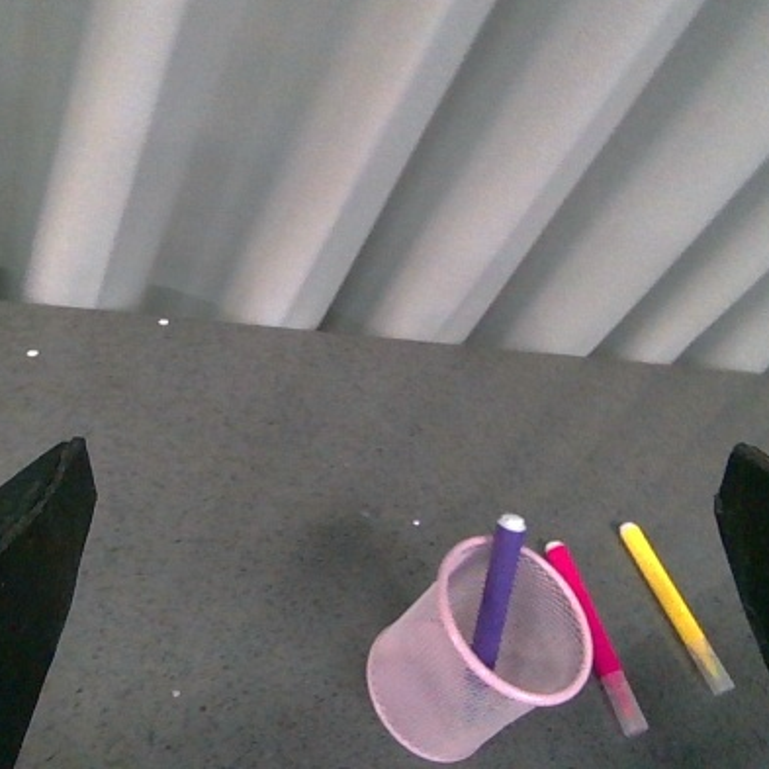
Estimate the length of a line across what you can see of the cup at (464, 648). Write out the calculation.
Actual span ≈ 12.9 cm
Endpoints: (372, 701), (570, 589)
Apparent span = √((570 - 372)² + (701 - 589)²) = 227 px
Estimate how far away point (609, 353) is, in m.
0.849
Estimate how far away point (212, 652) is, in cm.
42.9
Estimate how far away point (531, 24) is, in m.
0.549
